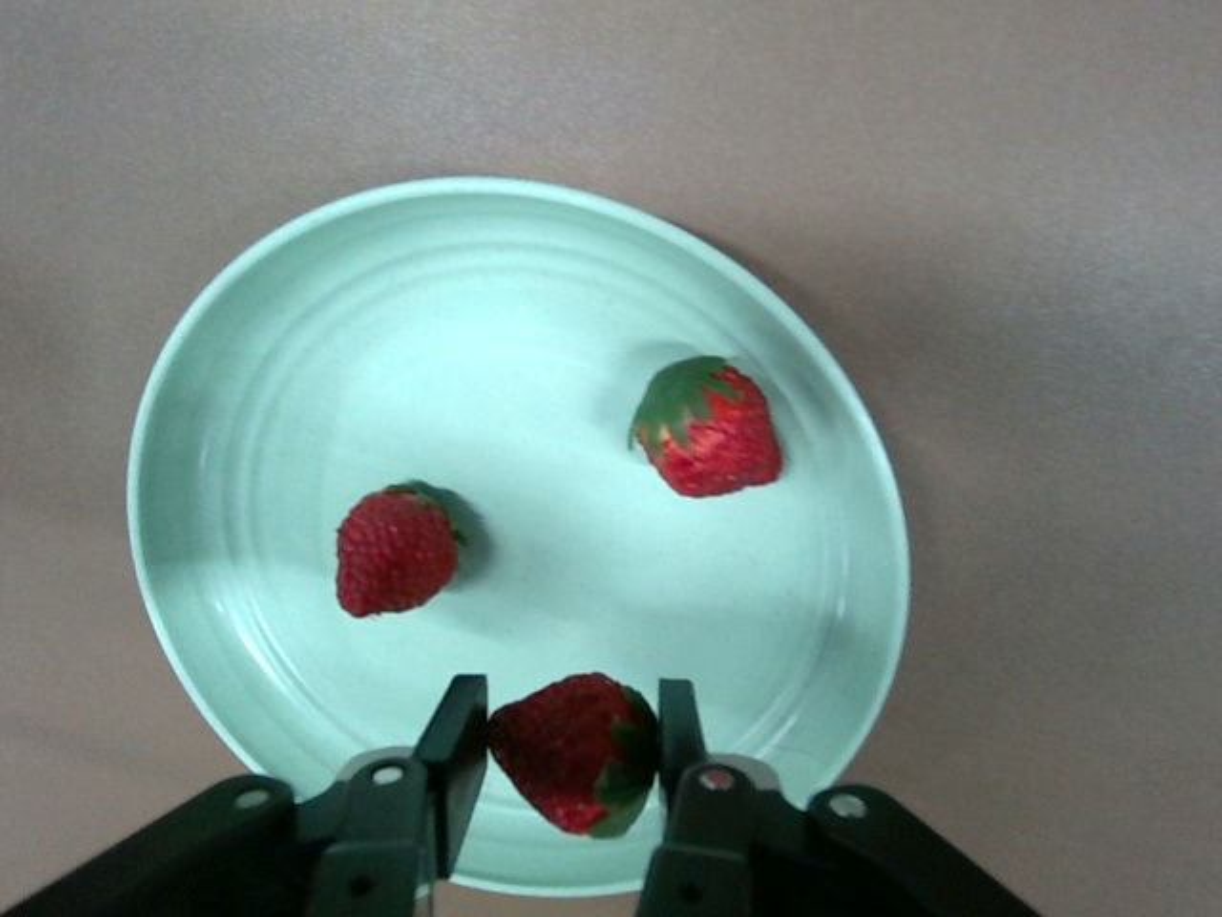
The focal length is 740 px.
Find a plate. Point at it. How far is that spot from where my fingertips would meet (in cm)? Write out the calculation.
Where the fingertips would meet: at (570, 746), depth ≈ 16.4 cm
Plate: at (464, 335), depth ≈ 18.7 cm
Forward = object depth - fingertip depth = 18.7 - 16.4 = 2.3 cm
Right of the fingertips ≈ -2.8 cm
Down from the fingertips ≈ -9.5 cm
Total distance = √(forward² + right² + down²) = √(2.3² + (-2.8)² + (-9.5)²) = 10.2 cm
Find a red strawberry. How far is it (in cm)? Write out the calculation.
Location: (575, 744)
Opposite edges: (550, 684), (619, 834)
Apparent span = √((619 - 550)² + (834 - 684)²) = 165 px
Actual span ≈ 3.2 cm
Depth = focal length · actual span / apparent span = 740 · 3.2 / 165 = 14.4 cm
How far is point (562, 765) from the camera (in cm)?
14.2
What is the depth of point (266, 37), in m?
0.173
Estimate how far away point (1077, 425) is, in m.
0.179
